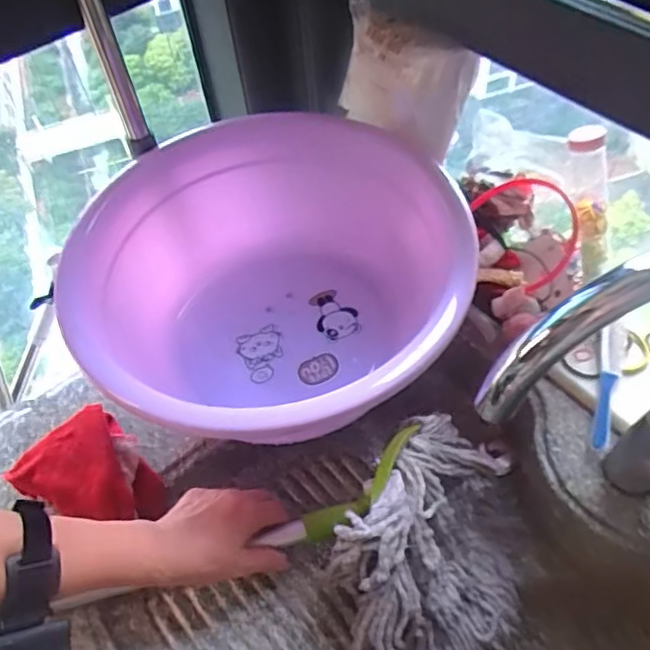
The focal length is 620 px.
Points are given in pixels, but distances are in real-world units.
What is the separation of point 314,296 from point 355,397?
0.28 m

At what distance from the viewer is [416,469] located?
0.54 meters

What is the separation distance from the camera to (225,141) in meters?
0.70

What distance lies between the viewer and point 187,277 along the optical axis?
0.72 m

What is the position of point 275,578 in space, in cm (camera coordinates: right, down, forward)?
(-4.8, 24.7, 60.3)

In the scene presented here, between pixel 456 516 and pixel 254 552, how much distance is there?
197mm

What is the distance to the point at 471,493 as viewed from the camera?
0.61 m

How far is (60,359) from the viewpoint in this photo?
93.1 centimetres

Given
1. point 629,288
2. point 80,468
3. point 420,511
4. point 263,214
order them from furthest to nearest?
point 263,214 → point 80,468 → point 420,511 → point 629,288

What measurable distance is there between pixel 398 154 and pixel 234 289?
246 millimetres

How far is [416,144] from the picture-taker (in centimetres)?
67.4

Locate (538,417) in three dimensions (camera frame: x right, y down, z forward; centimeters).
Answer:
(21.9, 9.5, 63.5)

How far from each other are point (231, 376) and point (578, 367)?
368 mm

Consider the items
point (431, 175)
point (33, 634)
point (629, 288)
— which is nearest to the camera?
point (629, 288)

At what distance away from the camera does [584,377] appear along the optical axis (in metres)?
0.63

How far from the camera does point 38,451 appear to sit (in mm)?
612

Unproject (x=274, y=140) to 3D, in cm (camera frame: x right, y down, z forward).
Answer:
(-5.8, -21.3, 71.5)

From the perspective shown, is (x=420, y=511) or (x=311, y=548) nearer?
(x=420, y=511)

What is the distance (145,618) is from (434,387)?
392 mm

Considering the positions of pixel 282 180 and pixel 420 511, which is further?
pixel 282 180

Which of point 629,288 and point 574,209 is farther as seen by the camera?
point 574,209

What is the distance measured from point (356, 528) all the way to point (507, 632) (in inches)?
8.41

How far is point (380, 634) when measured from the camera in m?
0.51
